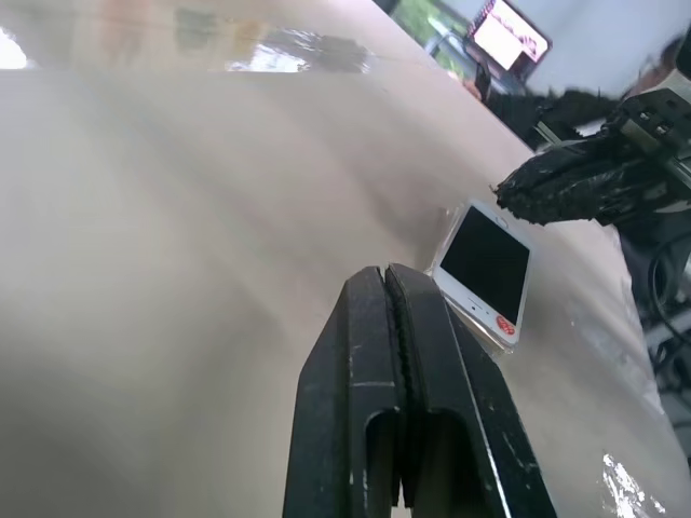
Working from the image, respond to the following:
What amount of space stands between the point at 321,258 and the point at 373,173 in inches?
4.14

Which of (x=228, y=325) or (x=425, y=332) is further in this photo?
(x=228, y=325)

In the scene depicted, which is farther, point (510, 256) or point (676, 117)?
point (510, 256)

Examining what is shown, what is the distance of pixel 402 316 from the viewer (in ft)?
0.238

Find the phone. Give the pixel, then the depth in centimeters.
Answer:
(484, 264), 24.3 centimeters

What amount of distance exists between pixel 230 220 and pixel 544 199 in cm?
17.6

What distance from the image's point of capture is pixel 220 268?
14.2 centimetres

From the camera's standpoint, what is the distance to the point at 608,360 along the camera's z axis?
0.297m

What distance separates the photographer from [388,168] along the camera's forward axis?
28.3 centimetres

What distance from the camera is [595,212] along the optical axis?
0.226 metres

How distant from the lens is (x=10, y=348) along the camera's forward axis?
0.094 m

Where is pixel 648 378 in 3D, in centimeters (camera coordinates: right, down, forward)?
(23.3, 9.1, 32.3)

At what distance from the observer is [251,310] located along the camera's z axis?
138 mm

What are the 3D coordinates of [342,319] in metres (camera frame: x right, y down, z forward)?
(-0.001, 0.010, 0.073)

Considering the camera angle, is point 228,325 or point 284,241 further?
point 284,241

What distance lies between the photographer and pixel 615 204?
0.215 m

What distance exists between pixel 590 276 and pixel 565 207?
208 millimetres

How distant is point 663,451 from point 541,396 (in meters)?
0.119
